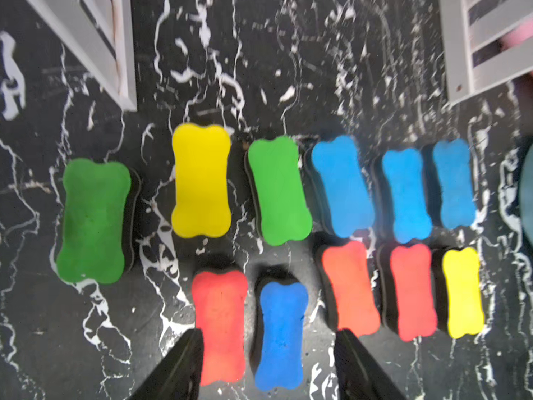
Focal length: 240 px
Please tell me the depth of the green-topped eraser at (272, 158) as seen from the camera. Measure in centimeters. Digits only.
17.4
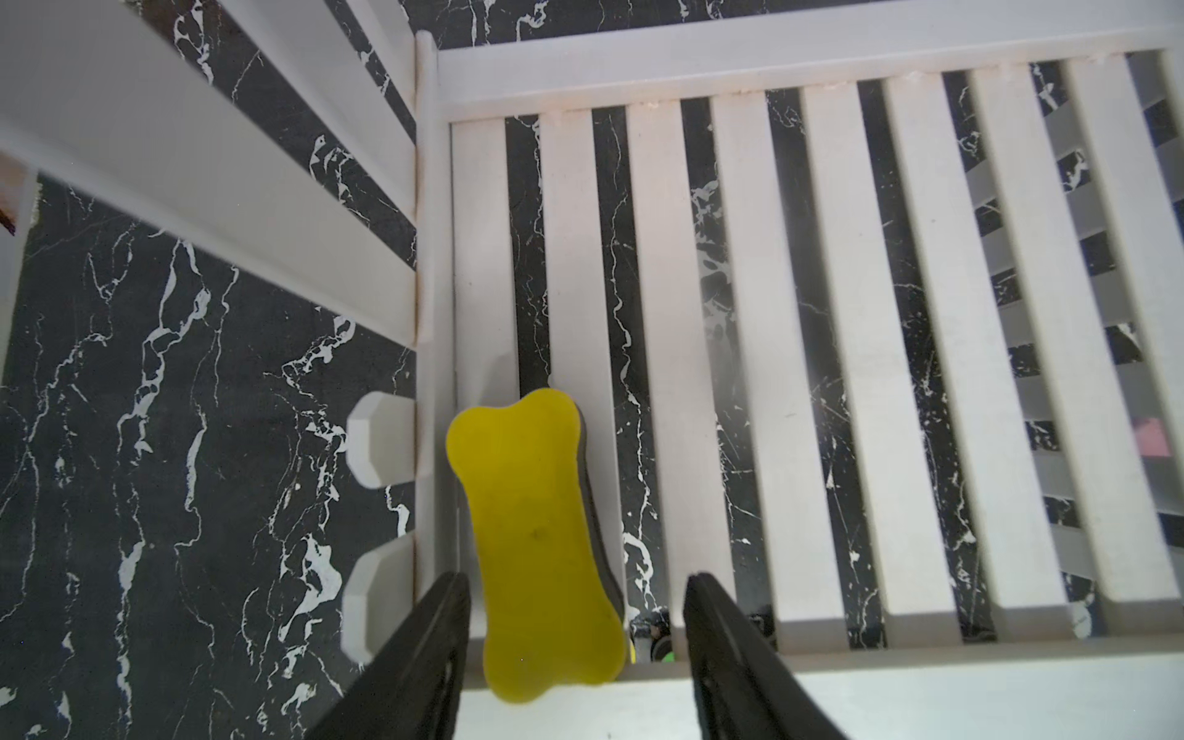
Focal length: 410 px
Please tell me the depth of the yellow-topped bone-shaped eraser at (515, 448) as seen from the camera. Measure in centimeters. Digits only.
11.2
